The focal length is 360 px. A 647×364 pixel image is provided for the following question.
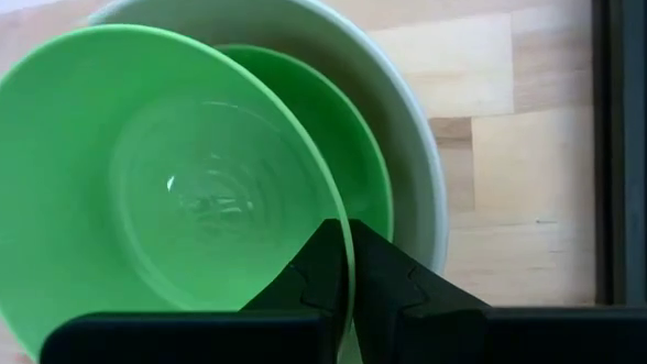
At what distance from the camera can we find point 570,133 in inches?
6.09

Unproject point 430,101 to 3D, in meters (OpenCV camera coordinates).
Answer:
(0.049, -0.037, 0.166)

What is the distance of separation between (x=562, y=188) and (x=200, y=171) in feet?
0.504

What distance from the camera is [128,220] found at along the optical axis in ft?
0.466

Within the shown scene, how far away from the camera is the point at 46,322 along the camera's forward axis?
116 mm

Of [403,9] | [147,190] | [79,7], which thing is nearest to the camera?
[147,190]

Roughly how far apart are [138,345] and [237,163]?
0.344 feet

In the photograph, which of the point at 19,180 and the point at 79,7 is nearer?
the point at 19,180

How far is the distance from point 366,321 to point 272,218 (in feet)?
0.211

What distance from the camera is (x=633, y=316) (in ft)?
0.117

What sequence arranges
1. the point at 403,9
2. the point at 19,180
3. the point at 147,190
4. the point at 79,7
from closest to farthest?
the point at 19,180
the point at 147,190
the point at 403,9
the point at 79,7

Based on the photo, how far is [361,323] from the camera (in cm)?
8.7

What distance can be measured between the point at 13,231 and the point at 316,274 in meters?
0.109

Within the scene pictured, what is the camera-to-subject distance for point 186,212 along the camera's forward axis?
14.1 centimetres

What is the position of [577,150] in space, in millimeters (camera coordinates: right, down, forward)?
(109, -14, 155)

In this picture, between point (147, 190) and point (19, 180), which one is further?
point (147, 190)

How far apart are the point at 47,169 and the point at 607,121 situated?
0.698ft

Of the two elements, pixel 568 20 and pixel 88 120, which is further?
pixel 568 20

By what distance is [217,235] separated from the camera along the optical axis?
141mm

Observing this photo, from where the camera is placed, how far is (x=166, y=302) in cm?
14.1

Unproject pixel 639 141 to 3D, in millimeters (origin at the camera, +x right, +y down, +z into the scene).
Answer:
(117, -15, 133)

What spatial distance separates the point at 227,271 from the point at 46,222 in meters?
0.065

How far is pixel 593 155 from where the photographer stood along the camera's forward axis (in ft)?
0.505
